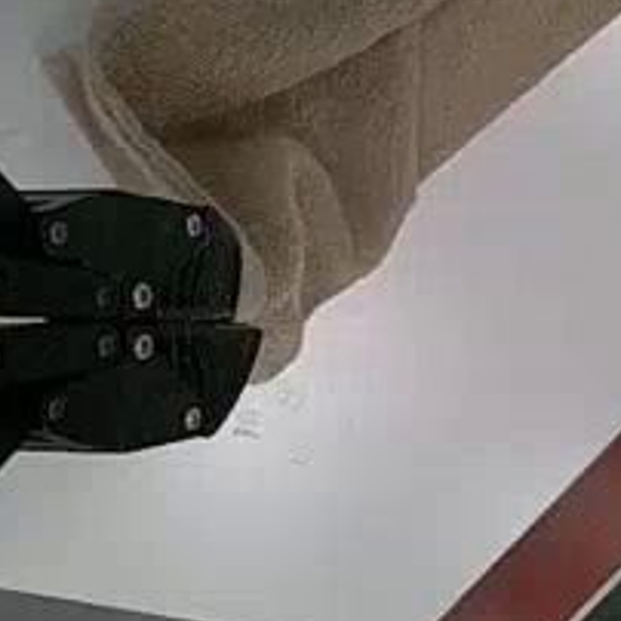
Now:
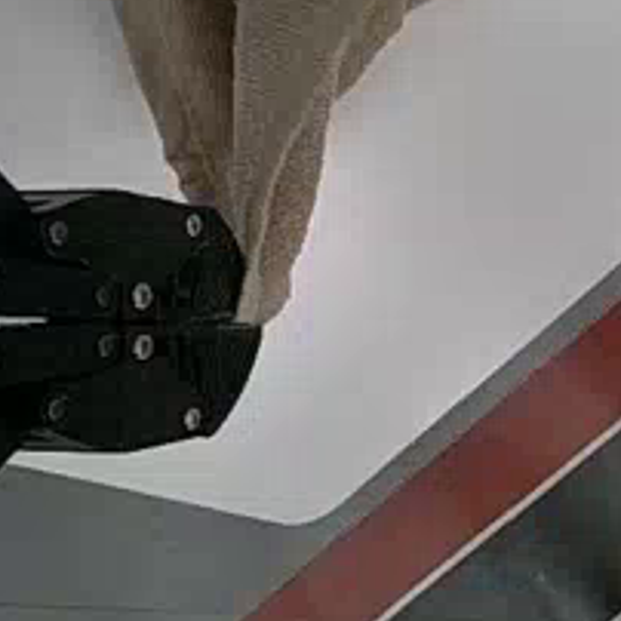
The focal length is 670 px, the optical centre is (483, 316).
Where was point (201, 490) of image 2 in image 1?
out of view
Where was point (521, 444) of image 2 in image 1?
[579, 544]
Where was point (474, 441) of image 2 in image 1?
[532, 545]
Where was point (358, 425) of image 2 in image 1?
[450, 545]
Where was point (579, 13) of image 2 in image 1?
out of view
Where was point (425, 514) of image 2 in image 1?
out of view
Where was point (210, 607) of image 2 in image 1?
out of view
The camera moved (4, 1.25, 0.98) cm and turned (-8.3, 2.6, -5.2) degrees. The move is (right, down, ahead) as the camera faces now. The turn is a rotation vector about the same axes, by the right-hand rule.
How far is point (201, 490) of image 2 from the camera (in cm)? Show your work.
Match in image 1: out of view, so can't triangulate
Estimated depth ≈ 51.4 cm
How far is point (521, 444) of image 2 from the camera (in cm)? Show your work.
Match in image 1: (579, 544)
Lens distortion: small
Without the rotation = (579, 544) rotated by (8.3, -2.6, 5.2) degrees = (529, 445)
Shift in x = 529 - 521 = 8 px, too small to triangulate
Estimated depth ≈ 266.4 cm
